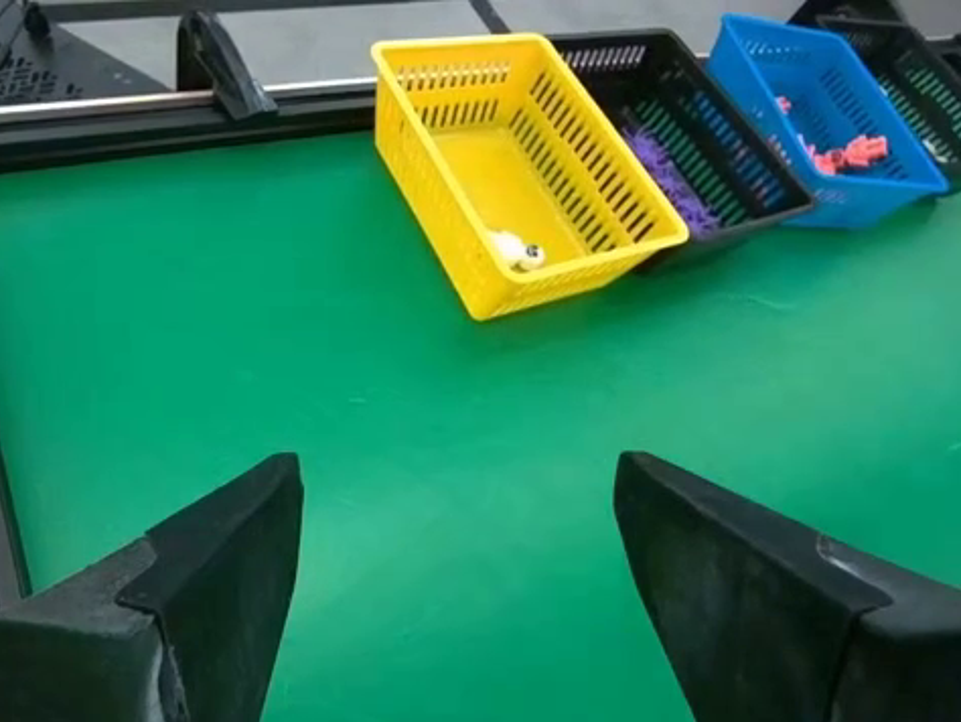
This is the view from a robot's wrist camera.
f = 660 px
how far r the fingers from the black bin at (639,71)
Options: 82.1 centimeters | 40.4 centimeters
40.4 centimeters
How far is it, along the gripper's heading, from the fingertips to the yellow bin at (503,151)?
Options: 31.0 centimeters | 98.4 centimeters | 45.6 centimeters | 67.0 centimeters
31.0 centimeters
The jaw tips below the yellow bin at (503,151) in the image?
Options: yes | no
yes
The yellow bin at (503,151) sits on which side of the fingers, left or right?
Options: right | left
right
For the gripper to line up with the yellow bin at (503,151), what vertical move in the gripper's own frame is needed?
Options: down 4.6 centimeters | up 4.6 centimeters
up 4.6 centimeters
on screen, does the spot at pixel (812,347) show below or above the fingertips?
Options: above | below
above
